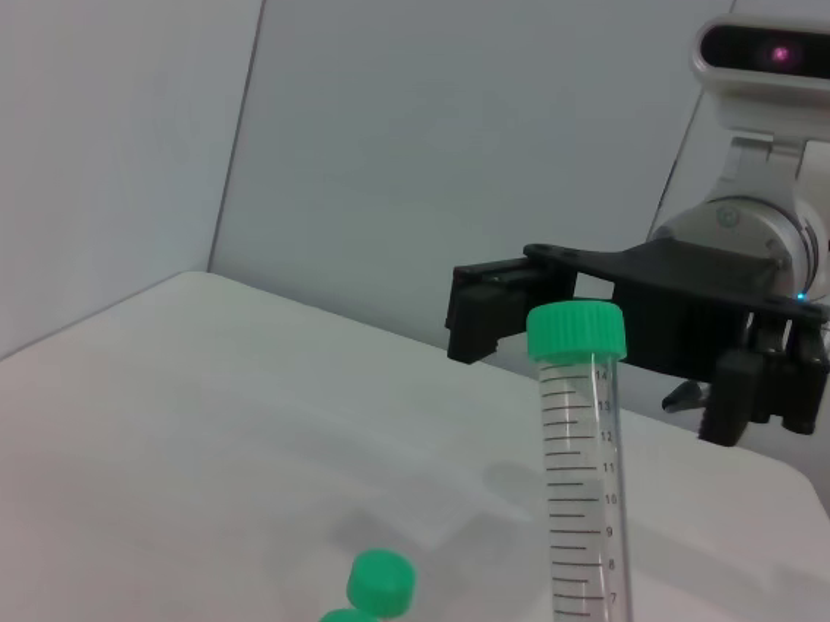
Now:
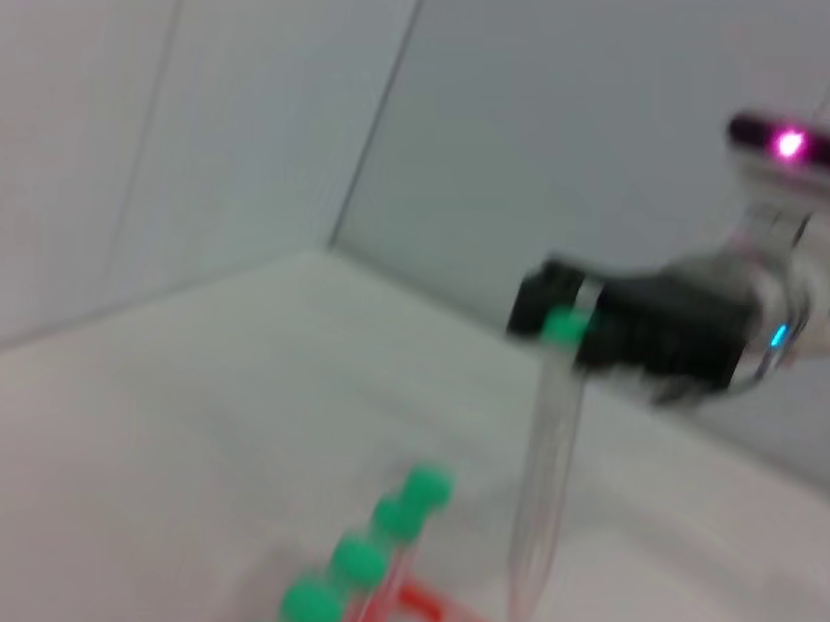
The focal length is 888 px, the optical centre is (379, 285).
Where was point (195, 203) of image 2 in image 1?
[24, 239]
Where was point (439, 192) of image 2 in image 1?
[324, 192]
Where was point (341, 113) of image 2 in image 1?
[197, 112]
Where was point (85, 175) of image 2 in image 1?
out of view
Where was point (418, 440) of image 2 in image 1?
[350, 489]
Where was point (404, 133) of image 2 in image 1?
[274, 131]
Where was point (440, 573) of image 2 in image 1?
out of view
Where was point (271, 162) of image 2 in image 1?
[118, 178]
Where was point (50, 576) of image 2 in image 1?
out of view
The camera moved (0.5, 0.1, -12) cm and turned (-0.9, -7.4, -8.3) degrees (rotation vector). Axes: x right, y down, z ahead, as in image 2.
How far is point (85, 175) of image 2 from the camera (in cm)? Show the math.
Same point in image 1: out of view, so can't triangulate
Depth by eye ≈ 54.8 cm
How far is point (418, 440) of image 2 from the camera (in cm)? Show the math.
Same point in image 1: (350, 489)
Lens distortion: small
Without the rotation = (350, 489) rotated by (0.9, 7.4, 8.3) degrees = (436, 477)
Parallax in y = 477 - 440 = 37 px
Pixels from centre = 477 - 285 = 192 px
Depth = (focal length × move down - pixels from centre × move ahead) / parallax = (888 × 0.1 - 192 × (-12)) / 37 = (88.8 - (-2304)) / 37 = 2392.8 / 37 = 64.7 cm
